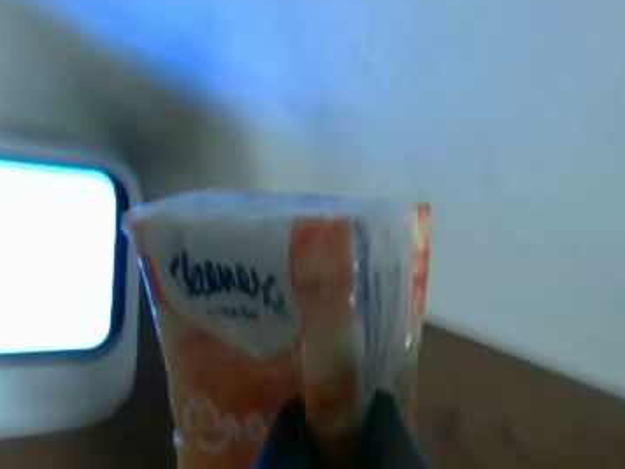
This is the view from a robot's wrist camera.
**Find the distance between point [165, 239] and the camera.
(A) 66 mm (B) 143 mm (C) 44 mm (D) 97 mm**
(D) 97 mm

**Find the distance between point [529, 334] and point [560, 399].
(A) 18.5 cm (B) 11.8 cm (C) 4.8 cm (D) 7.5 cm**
(B) 11.8 cm

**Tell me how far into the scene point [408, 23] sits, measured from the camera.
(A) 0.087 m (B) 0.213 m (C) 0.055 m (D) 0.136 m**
(B) 0.213 m

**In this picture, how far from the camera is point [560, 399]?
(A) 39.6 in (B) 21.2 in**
(B) 21.2 in

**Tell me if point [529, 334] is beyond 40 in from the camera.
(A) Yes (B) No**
(B) No

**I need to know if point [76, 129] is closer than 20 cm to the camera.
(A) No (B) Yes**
(A) No

